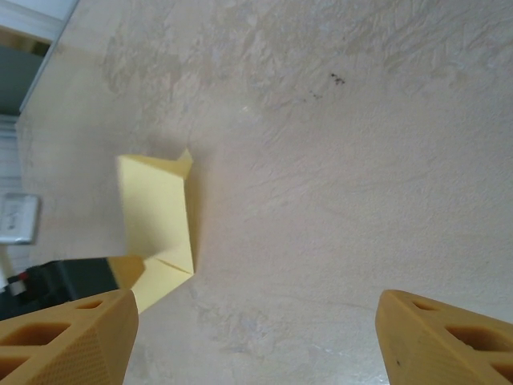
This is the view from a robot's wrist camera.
> The sheet at <156, 229> on the left side of the tool?
Yes
> What depth would a depth sensor at the camera report for the sheet at <156, 229>? Use cm. Number only.
31
